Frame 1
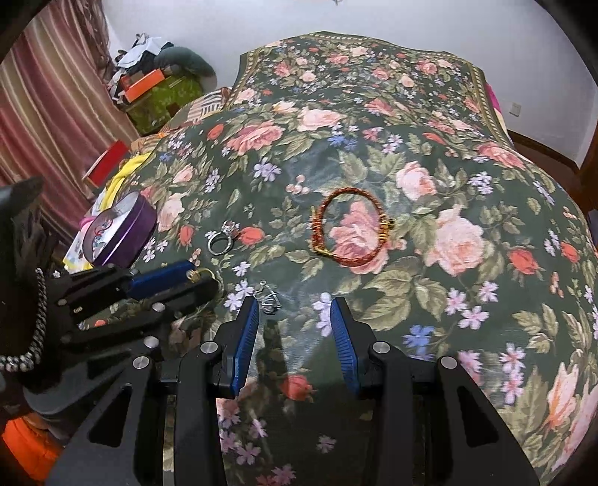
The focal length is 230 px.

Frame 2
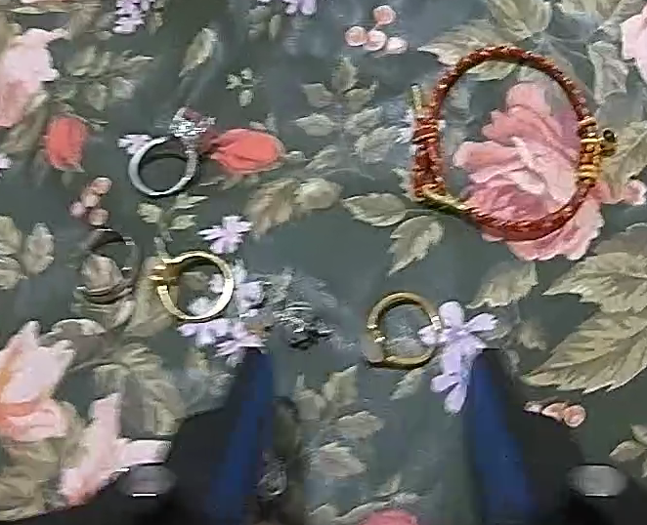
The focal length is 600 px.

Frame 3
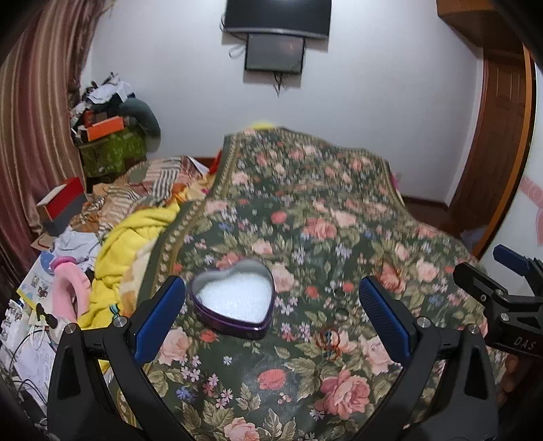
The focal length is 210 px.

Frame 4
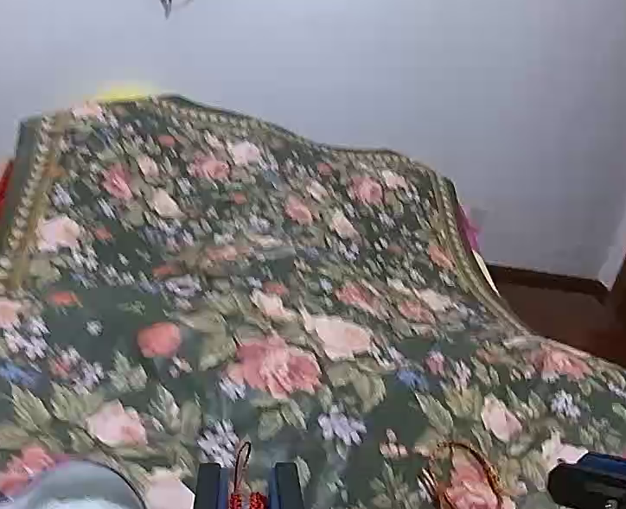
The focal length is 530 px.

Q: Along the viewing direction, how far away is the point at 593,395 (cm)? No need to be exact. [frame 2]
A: Approximately 13 centimeters.
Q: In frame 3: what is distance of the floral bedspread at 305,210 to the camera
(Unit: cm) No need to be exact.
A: 39 centimeters, roughly.
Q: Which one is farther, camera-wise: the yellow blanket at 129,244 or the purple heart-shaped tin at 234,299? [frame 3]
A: My answer is the yellow blanket.
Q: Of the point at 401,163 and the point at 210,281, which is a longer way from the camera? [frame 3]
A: The point at 401,163 is deeper.
